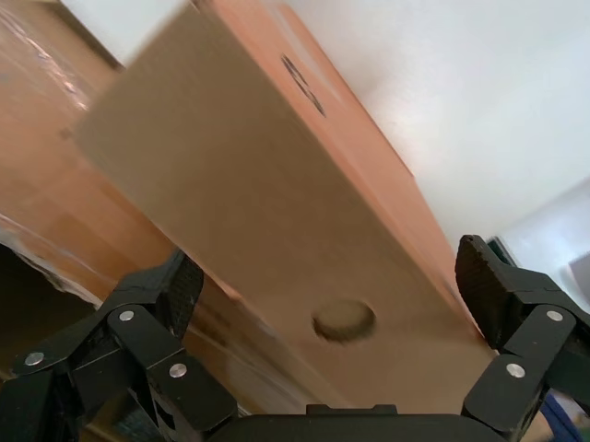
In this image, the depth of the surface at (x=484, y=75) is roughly 32.7 cm.
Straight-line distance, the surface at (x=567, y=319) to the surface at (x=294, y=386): 18.4 cm.
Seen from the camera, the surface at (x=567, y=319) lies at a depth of 10.2 cm.
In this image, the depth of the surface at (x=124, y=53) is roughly 30.7 cm.
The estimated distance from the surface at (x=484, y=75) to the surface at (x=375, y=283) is 28.1 cm.
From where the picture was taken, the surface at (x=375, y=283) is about 11.9 cm away.
